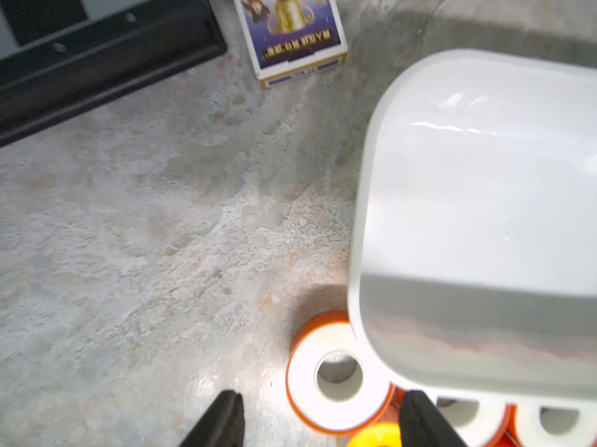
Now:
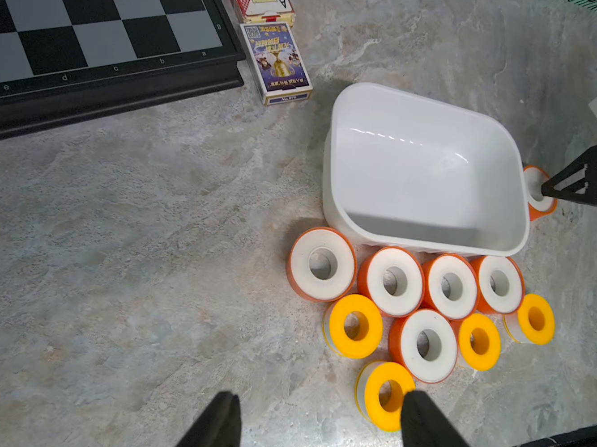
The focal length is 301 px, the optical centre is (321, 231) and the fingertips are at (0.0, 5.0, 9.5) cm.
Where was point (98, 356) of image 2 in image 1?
out of view
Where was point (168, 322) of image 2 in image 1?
[134, 426]
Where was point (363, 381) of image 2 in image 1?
out of view
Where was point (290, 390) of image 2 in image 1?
out of view
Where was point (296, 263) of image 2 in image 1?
[297, 378]
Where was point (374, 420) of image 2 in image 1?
out of view
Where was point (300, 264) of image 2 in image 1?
[302, 380]
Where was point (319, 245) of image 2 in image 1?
[335, 350]
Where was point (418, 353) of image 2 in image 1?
out of view
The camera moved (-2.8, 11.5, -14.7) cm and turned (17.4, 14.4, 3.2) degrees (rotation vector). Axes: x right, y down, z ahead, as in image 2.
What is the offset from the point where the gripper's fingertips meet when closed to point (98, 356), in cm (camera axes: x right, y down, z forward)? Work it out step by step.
In image 1: out of view, so can't triangulate
Depth ≈ 25.3 cm
Right of the camera ≈ -18.8 cm
Down from the camera ≈ 9.8 cm
From the fingertips = (right, down, depth) - fingertips = (-18.8, 9.8, 25.3) - (0.0, 5.0, 9.5) = (-18.8, 4.8, 15.8) cm
If I closed now, would that point be between the fingertips? no
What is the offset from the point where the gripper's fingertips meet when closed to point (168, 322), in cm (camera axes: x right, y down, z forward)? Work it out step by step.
In image 1: (134, 426)
Lens distortion: small
Corrected for the turn = (134, 426) rotated by (-17.4, -14.4, -3.2) degrees = (-83, 715)
Disparity in y = 715 - 322 = 393 px
Pixels from centre = 715 - 231 = 484 px
Depth = (focal length × move down - pixels from centre × move ahead) / disparity = (301 × 11.5 - 484 × (-14.7)) / 393 = (3461.5 - (-7114.8)) / 393 = 10576.3 / 393 = 26.9 cm
Right of the camera ≈ -13.7 cm
Down from the camera ≈ 7.6 cm
From the fingertips = (right, down, depth) - fingertips = (-13.7, 7.6, 26.9) - (0.0, 5.0, 9.5) = (-13.7, 2.6, 17.4) cm
If I closed now, would that point be between the fingertips? no
